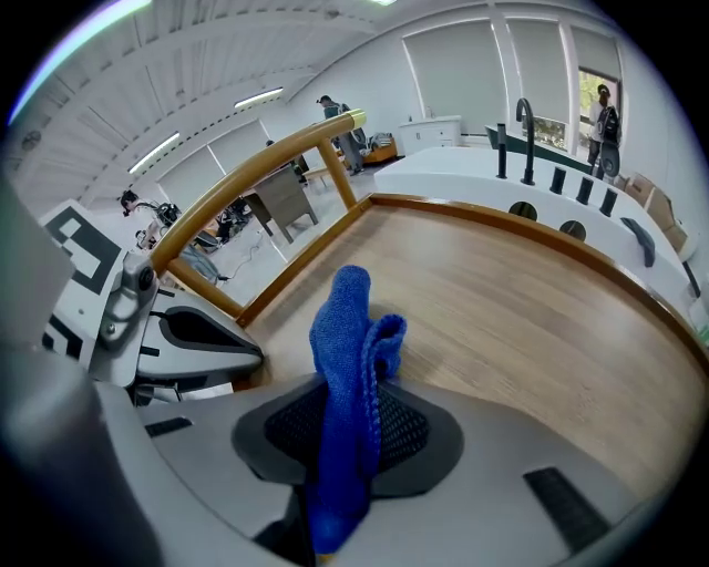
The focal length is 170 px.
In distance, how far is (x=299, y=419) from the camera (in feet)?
0.23

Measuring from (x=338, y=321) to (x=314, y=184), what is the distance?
4145 millimetres

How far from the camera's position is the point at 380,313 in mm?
135

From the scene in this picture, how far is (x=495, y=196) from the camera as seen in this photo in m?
0.45

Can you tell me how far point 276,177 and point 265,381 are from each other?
189.0 cm

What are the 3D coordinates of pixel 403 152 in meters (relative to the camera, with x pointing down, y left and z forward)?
(-2.840, -1.067, 2.725)

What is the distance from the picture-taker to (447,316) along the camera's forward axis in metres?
0.11

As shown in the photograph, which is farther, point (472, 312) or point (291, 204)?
point (291, 204)

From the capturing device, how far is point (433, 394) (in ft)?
0.23

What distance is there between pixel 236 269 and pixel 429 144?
3.61 m

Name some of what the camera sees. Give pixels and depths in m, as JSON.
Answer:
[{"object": "blue cloth", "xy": [347, 331], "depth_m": 0.100}]

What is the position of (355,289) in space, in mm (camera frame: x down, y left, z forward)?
(-2, -3, 114)

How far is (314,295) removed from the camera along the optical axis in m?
0.18

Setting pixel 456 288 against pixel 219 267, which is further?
pixel 219 267

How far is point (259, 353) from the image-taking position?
0.481 ft

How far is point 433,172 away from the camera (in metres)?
0.56

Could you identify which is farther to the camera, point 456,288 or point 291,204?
point 291,204

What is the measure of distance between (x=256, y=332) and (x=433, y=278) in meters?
0.20
